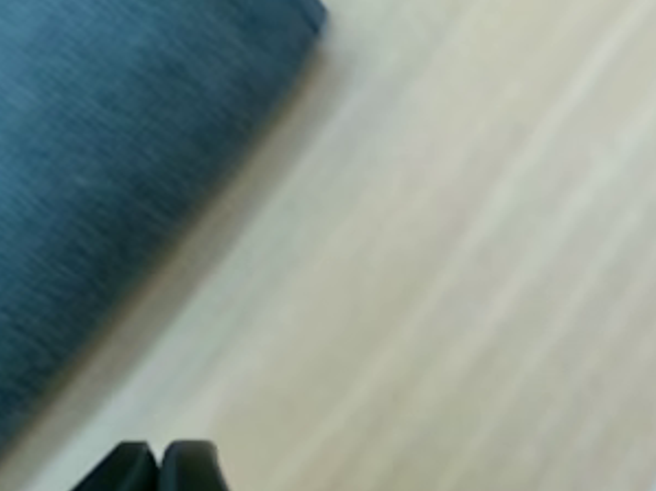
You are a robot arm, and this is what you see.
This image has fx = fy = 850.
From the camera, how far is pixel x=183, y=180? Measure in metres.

0.161 m

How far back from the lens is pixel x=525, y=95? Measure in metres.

0.171 m

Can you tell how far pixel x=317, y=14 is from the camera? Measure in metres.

0.169 m

